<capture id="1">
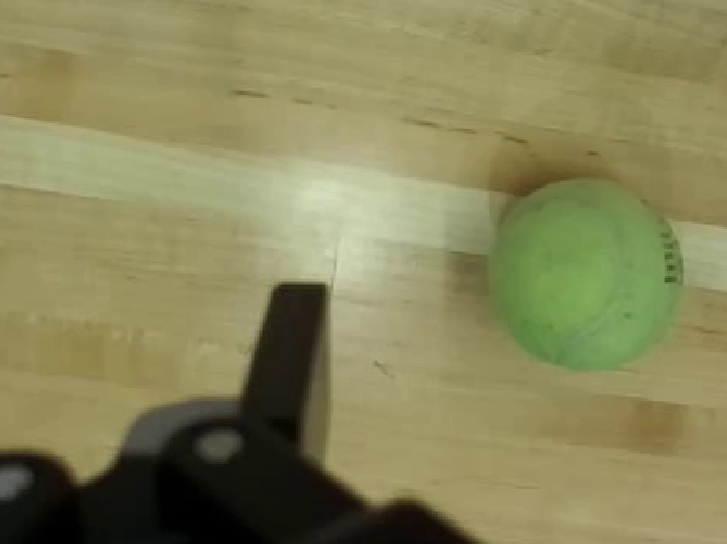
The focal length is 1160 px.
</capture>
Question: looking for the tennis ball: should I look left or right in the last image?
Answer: right

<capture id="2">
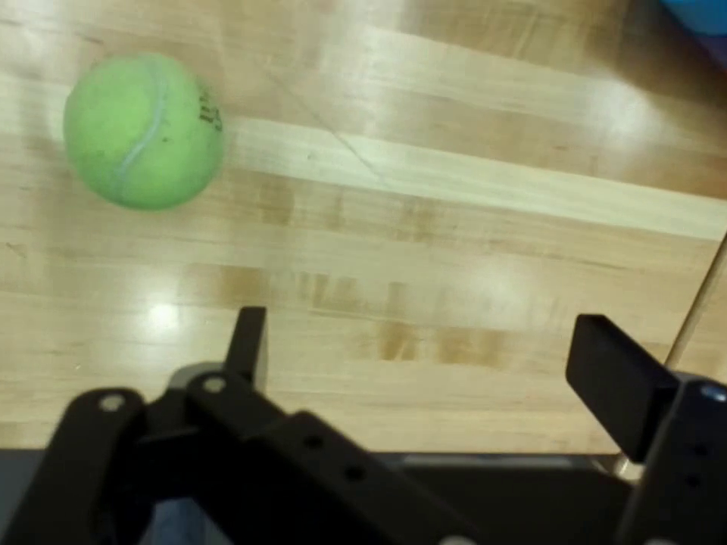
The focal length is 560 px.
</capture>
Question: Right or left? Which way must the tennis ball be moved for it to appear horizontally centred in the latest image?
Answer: right

